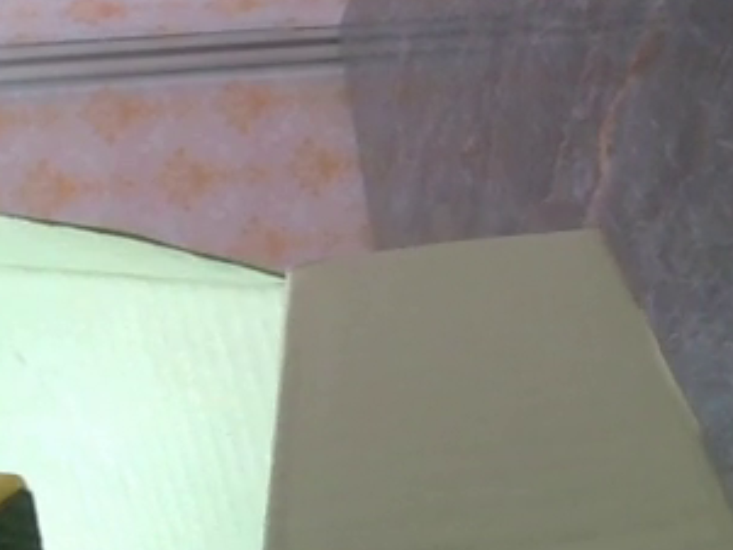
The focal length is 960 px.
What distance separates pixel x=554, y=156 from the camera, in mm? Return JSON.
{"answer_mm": 446}
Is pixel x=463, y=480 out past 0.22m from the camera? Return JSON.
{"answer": false}
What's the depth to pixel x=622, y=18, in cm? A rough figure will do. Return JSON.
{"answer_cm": 36}
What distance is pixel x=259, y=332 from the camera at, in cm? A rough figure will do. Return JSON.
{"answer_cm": 14}
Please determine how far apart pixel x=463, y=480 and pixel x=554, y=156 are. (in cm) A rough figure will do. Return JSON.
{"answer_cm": 37}
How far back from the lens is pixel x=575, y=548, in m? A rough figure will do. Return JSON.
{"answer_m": 0.08}
